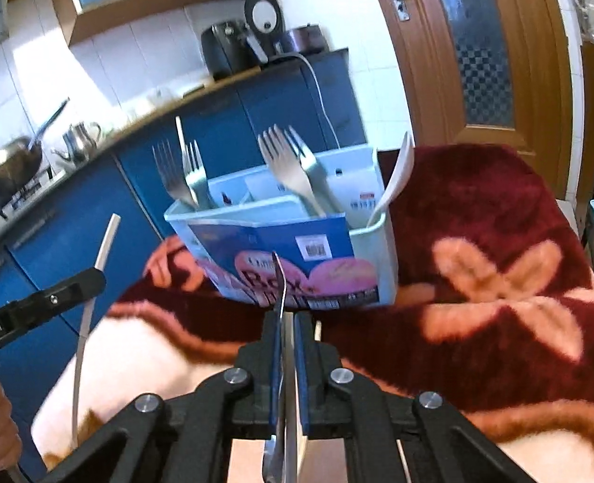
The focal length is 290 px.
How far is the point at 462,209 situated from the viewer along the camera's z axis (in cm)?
28.8

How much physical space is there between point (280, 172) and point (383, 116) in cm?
143.8

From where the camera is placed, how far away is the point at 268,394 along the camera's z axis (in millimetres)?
73

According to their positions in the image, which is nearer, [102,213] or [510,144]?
[102,213]

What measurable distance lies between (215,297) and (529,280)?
0.32 metres

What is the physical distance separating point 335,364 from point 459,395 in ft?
0.41

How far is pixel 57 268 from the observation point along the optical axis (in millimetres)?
546

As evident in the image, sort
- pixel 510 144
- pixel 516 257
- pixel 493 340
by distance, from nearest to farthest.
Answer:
pixel 493 340 < pixel 516 257 < pixel 510 144

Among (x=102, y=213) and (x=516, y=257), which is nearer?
(x=516, y=257)

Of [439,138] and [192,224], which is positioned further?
[439,138]

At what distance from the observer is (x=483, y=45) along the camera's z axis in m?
0.84

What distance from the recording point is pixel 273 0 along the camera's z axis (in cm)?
118.2

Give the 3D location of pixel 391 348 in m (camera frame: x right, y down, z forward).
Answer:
(0.070, 0.078, 0.194)

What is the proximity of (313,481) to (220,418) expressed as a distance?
0.410 ft

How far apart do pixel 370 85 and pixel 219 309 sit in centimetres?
146.0

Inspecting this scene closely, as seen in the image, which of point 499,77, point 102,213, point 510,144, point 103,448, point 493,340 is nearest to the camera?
point 103,448

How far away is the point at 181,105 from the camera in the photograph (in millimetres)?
723

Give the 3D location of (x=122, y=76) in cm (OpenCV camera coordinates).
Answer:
(-76.1, -73.9, 94.9)

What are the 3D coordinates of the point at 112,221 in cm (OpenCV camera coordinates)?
(-12.9, -1.5, 17.3)

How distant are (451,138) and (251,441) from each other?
1.49 m

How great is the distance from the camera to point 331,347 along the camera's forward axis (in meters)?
0.10

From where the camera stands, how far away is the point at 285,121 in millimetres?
1068

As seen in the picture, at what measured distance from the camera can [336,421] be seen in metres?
0.07
